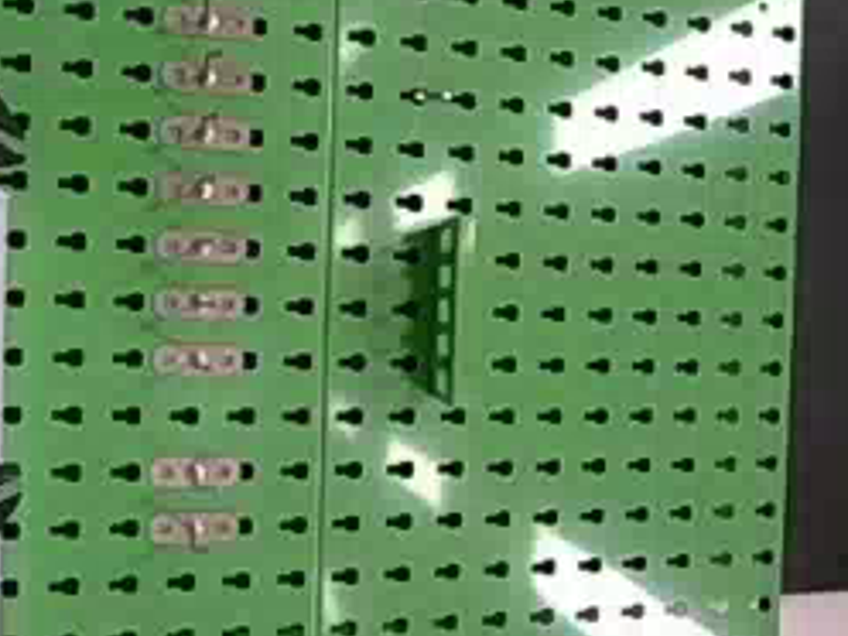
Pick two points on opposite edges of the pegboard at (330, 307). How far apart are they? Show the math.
Actual span ≈ 84.0 cm
Edges: (11, 307), (788, 307)
Apparent span = 788 − 11 = 777 px
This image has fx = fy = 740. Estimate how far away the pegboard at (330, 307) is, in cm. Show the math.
Distance = focal length × actual span / apparent span = 740 × 84.0 / 777 = 80.0 cm
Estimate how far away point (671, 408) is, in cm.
82.2
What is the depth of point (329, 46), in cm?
74.8
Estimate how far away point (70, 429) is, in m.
0.704
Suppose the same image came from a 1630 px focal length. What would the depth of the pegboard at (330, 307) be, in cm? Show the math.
Distance = focal length × actual span / apparent span = 1630 × 84.0 / 777 = 176.2 cm
